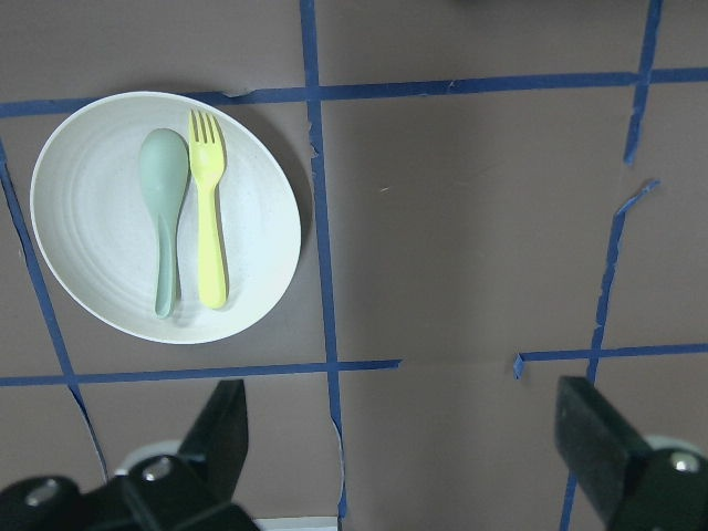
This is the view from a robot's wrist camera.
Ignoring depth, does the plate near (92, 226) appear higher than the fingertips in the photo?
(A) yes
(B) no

(A) yes

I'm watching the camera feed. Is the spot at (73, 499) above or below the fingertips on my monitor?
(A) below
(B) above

(A) below

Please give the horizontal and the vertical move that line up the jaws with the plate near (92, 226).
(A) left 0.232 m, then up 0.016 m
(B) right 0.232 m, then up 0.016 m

(A) left 0.232 m, then up 0.016 m

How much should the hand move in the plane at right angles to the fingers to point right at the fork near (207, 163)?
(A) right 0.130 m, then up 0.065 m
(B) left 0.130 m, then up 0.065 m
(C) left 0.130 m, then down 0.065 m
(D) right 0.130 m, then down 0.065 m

(B) left 0.130 m, then up 0.065 m

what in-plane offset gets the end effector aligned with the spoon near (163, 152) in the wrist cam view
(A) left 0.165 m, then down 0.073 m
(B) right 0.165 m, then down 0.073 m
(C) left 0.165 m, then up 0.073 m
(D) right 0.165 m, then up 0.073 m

(C) left 0.165 m, then up 0.073 m

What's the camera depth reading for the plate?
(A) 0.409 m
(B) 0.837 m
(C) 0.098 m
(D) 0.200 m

(A) 0.409 m

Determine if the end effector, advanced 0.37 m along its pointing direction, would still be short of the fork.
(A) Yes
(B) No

(B) No

